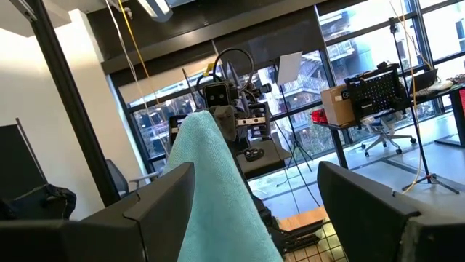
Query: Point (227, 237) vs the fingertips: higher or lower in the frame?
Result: lower
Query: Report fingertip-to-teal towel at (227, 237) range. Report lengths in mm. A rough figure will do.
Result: 179
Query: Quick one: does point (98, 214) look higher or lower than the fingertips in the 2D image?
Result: lower
